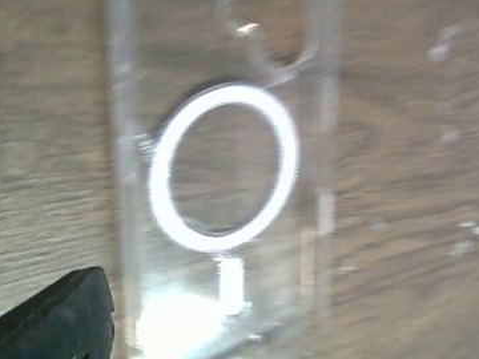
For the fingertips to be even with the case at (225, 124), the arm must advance 3.2 inches.
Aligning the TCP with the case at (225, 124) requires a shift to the left.
